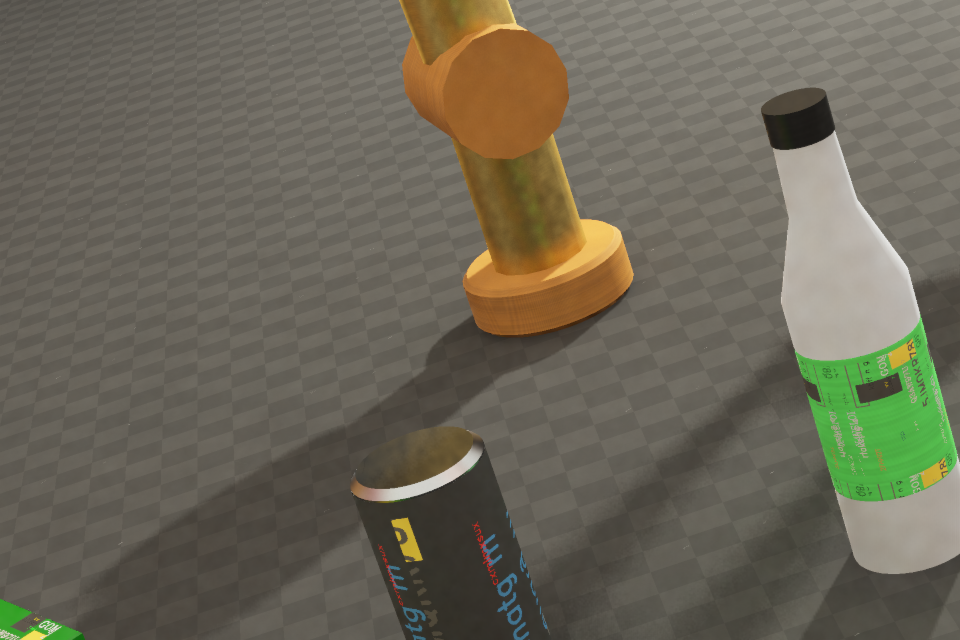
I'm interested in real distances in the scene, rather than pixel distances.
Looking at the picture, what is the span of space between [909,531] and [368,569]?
1.060 feet

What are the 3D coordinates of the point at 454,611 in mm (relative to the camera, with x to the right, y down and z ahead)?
(-12, 135, 1161)

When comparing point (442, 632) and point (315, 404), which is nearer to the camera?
point (442, 632)

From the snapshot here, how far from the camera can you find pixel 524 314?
1.573 m

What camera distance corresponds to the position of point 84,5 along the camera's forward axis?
290.8cm

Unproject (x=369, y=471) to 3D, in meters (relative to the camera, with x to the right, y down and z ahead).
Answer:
(-0.052, 0.071, 1.168)

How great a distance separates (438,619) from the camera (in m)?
1.164

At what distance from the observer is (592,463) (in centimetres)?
138.9

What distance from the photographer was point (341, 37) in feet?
7.909

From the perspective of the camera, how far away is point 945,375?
135.4 cm

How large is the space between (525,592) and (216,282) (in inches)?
29.01

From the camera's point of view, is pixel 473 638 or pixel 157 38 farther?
pixel 157 38

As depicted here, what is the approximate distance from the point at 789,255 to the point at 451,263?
0.628m

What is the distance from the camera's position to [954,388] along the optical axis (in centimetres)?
133.7

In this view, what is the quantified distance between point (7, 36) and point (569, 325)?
1477 mm

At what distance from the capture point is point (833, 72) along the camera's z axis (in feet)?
6.132
